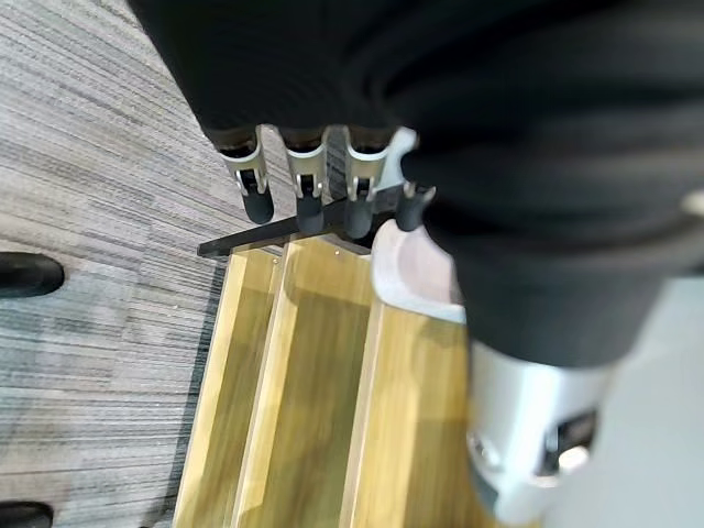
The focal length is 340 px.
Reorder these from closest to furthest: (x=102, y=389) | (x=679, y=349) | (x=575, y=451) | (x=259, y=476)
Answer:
(x=575, y=451) < (x=679, y=349) < (x=259, y=476) < (x=102, y=389)

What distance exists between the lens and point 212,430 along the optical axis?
0.572 metres

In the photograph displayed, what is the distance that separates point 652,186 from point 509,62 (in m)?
0.025

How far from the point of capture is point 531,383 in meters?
0.067

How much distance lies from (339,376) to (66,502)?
471 millimetres

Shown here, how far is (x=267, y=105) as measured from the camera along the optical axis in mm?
72

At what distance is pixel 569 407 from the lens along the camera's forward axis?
0.225 ft

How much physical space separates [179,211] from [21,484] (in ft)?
1.564

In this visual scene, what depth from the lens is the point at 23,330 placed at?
49.0cm

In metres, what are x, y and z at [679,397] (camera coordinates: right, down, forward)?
(0.304, 0.106, 0.320)

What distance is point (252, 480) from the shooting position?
16.93 inches

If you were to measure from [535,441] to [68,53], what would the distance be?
0.765 meters

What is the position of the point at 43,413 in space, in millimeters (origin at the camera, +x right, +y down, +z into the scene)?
(-472, 191, 505)

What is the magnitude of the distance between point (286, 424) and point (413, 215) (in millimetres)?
395

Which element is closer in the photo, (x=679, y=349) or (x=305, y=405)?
(x=679, y=349)

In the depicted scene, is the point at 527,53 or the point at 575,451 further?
the point at 575,451

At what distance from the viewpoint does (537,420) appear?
0.071 m

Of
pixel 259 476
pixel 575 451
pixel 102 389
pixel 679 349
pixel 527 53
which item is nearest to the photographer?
pixel 527 53

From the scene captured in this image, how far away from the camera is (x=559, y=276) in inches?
1.93

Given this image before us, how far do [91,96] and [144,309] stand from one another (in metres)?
0.351

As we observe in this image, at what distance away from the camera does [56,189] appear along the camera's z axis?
51.2 cm

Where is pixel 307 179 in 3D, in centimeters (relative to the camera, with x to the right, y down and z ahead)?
(-2.4, -4.8, 15.5)

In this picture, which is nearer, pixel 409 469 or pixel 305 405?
pixel 409 469
